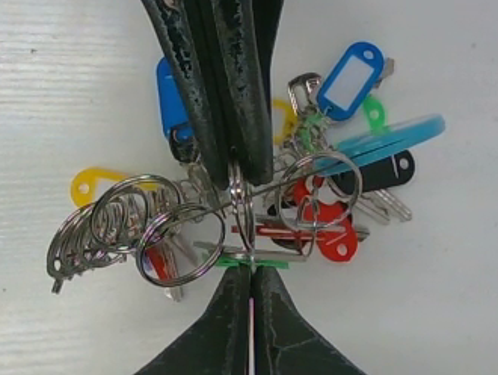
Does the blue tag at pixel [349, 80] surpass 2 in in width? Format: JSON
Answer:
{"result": false}
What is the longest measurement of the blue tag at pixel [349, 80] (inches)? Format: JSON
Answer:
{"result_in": 1.8}
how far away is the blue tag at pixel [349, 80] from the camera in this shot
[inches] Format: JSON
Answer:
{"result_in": 12.2}
